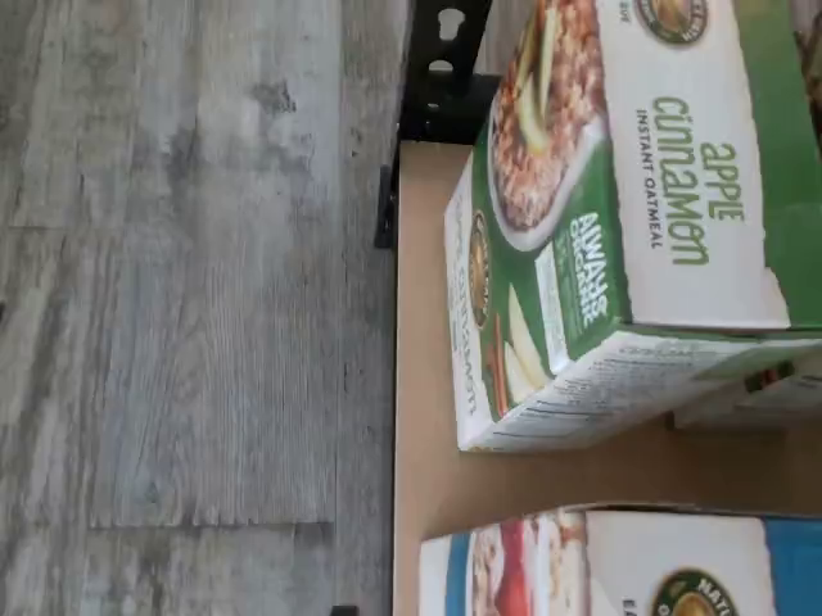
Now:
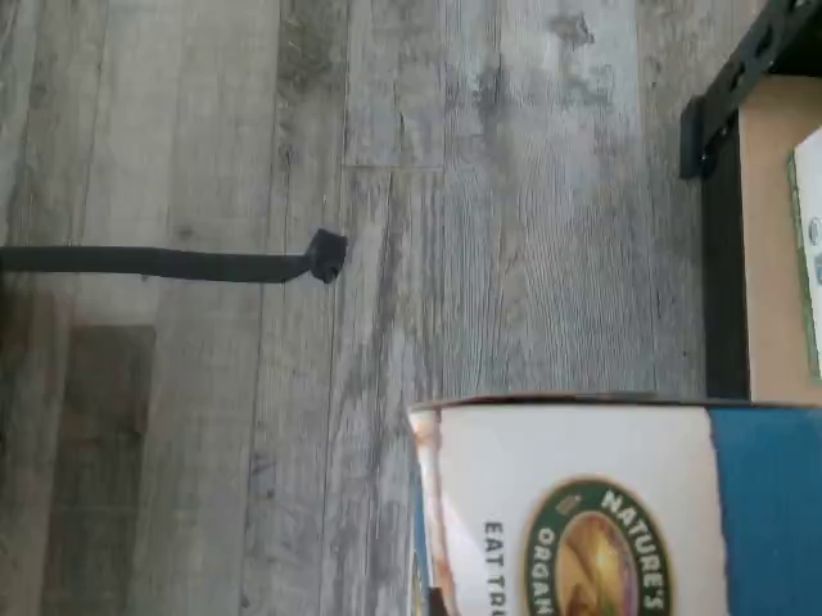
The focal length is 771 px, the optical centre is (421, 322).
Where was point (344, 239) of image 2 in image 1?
[2, 306]
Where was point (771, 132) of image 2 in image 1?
[427, 199]
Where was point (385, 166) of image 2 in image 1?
[59, 227]
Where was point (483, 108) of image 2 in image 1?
[173, 171]
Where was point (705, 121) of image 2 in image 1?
[383, 188]
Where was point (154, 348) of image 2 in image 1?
out of view
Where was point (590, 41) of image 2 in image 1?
[291, 109]
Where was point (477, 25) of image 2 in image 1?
[174, 87]
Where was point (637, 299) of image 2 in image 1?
[324, 371]
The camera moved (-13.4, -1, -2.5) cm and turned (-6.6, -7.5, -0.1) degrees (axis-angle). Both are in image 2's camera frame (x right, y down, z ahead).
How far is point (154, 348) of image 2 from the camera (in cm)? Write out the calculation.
Same point in image 1: out of view, so can't triangulate
Depth by eye: about 49.7 cm
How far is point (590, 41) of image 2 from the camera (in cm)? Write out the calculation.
Same point in image 1: (291, 109)
Lens distortion: small
Corrected for the turn = (291, 109) rotated by (6.6, 7.5, 0.1) degrees = (391, 13)
Shift in x = 391 - 590 = -199 px
Pixels from centre = 391 - 421 = -30 px
Depth = (focal length * move right - pixels from centre * move ahead) / shift = (771 * (-13.4) - (-30) * (-2.5)) / (-199) = (-10331.4 - 75) / (-199) = -10406.4 / (-199) = 52.3 cm
